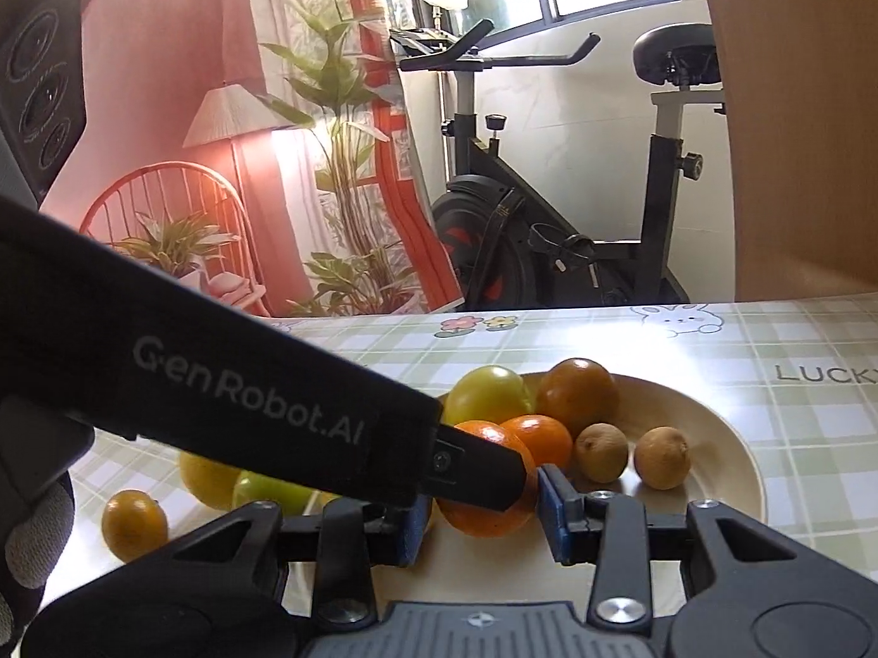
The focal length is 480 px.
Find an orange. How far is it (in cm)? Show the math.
Location: (545, 436)
Opposite edges: (523, 415), (567, 463)
Size in the image = sqrt((567 - 523)^2 + (463 - 415)^2) = 65 px
True size ≈ 2.9 cm
Depth = focal length * true size / size in the image = 480 * 2.9 / 65 = 21.4 cm
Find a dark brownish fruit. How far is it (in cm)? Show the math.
Location: (577, 390)
Opposite edges: (547, 373), (612, 419)
Size in the image = sqrt((612 - 547)^2 + (419 - 373)^2) = 80 px
True size ≈ 3.9 cm
Depth = focal length * true size / size in the image = 480 * 3.9 / 80 = 23.4 cm
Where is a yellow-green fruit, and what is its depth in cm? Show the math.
Location: (492, 393)
Opposite edges: (448, 396), (529, 393)
Size in the image = sqrt((529 - 448)^2 + (396 - 393)^2) = 81 px
True size ≈ 4.1 cm
Depth = focal length * true size / size in the image = 480 * 4.1 / 81 = 24.3 cm
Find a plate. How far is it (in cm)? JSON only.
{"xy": [457, 567], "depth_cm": 18.0}
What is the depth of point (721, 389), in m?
0.261
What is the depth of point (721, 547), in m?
0.068
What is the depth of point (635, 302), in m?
0.988
